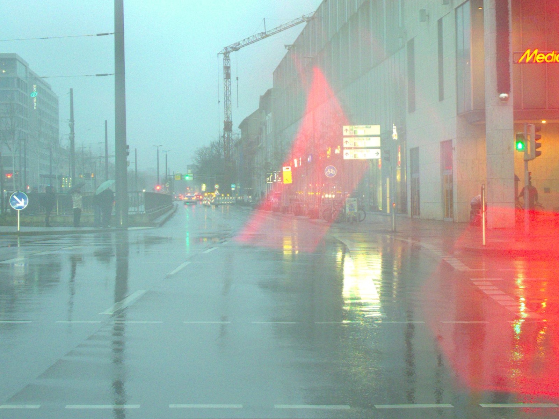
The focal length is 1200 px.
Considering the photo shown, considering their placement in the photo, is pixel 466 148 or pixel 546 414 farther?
pixel 466 148

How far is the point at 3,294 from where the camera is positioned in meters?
39.1

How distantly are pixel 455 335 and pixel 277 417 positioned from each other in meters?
49.4

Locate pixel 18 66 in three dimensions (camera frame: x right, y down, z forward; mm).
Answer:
(-8549, -4642, 39031)

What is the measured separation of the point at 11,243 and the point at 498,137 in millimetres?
18776

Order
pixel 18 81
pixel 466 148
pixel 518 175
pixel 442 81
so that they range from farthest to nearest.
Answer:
pixel 442 81 > pixel 466 148 > pixel 518 175 > pixel 18 81

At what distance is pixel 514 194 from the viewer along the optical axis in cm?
4516

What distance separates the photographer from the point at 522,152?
4511 centimetres

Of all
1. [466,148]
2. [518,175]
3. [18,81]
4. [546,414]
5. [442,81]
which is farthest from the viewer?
[442,81]

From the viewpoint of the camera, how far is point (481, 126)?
5099 centimetres

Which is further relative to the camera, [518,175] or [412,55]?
[412,55]

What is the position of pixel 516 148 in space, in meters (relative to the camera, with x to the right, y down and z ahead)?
(8.92, -2.29, 45.14)

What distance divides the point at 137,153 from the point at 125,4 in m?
5.67

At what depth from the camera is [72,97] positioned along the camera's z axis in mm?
39366

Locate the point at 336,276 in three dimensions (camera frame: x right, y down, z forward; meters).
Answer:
(2.69, 3.17, 56.85)

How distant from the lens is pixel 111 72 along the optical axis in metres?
39.5

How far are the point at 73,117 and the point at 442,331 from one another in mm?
23751

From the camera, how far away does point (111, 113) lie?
3977 centimetres

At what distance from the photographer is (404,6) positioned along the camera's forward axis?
2205 inches

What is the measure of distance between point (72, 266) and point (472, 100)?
24.0m

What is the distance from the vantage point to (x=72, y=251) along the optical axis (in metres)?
39.5

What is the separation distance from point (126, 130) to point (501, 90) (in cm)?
1428

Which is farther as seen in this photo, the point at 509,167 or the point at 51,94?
the point at 509,167
